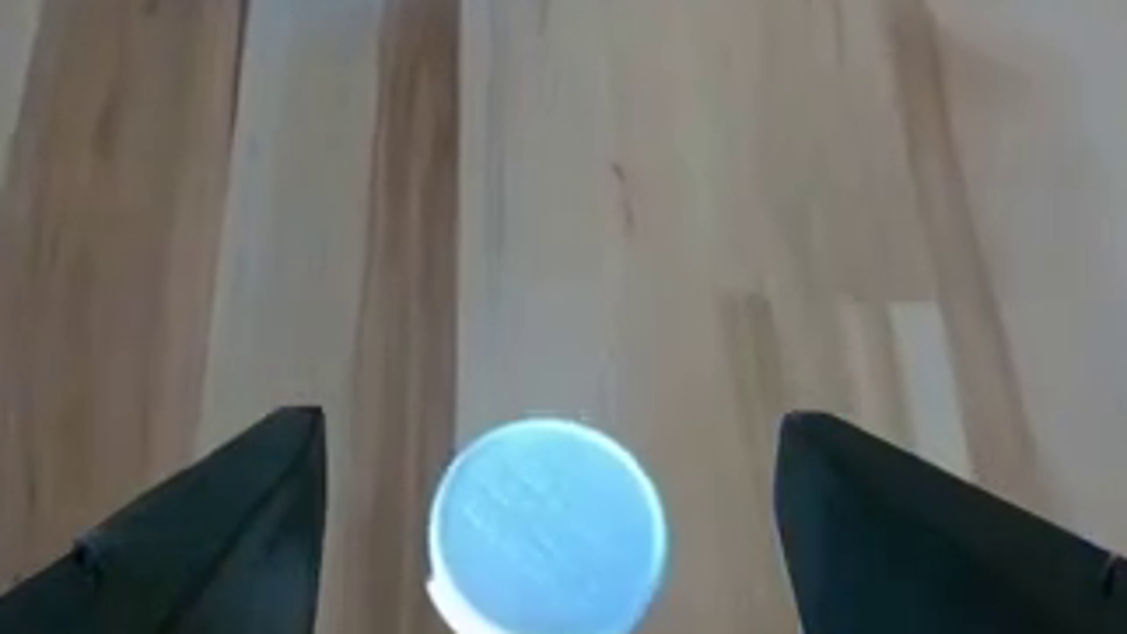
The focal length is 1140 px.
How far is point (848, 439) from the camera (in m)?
0.097
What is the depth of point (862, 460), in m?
0.093
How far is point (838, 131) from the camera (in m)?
0.225
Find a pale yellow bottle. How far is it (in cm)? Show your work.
Pixel: (551, 537)
Edges: (450, 626), (637, 463)
Apparent size = √((637 − 450)² + (626 − 463)²) = 248 px
Physical size ≈ 2.7 cm
Distance = focal length × physical size ÷ apparent size = 1140 × 2.7 ÷ 248 = 12.4 cm
